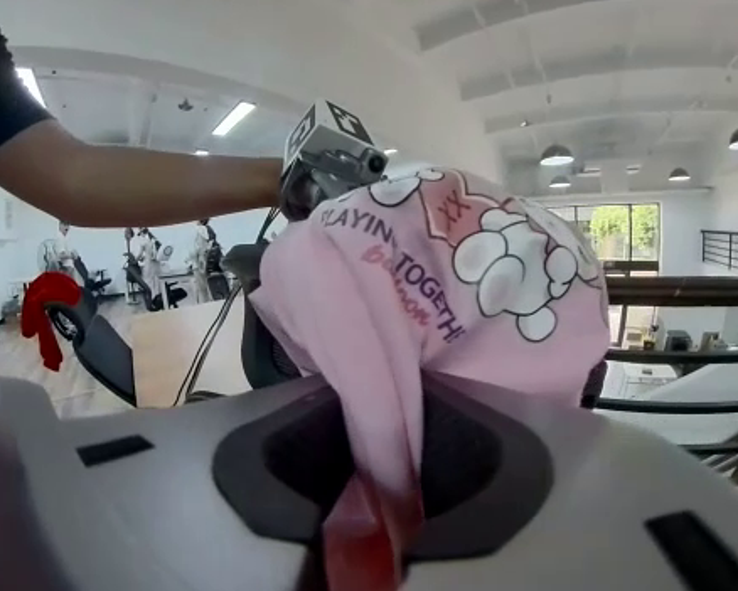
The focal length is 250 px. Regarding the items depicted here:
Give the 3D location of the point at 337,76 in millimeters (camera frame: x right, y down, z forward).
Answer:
(-319, -1878, 1713)

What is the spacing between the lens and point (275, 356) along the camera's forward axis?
24.9 cm

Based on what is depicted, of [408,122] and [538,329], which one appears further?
[408,122]

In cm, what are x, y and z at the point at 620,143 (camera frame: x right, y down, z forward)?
(539.8, -300.2, 328.6)

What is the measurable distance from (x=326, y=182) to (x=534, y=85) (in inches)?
179.60

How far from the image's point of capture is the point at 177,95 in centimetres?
248.5

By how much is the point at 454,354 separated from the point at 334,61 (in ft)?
8.474

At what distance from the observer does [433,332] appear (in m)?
0.093

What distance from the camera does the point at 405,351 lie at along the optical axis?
8.7 cm

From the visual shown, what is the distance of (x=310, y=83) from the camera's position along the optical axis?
61.14 inches

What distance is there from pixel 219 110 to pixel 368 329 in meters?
4.754

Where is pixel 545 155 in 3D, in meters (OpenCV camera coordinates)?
(2.579, -1.965, 2.829)

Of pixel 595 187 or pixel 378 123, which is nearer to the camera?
pixel 378 123

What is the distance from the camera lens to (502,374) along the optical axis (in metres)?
0.089

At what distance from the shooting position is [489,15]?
64.42 inches

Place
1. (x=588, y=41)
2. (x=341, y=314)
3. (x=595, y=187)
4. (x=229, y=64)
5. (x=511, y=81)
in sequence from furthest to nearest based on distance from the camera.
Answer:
1. (x=595, y=187)
2. (x=511, y=81)
3. (x=588, y=41)
4. (x=229, y=64)
5. (x=341, y=314)

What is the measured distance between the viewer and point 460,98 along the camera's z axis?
3277 millimetres

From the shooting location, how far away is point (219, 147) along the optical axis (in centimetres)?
414.5

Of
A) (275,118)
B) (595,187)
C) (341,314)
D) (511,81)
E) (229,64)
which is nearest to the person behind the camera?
(341,314)

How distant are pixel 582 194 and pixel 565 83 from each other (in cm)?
315.5

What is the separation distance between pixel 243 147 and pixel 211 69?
3.866 m

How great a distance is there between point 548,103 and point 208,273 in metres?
5.929

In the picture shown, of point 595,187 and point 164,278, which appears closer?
point 164,278
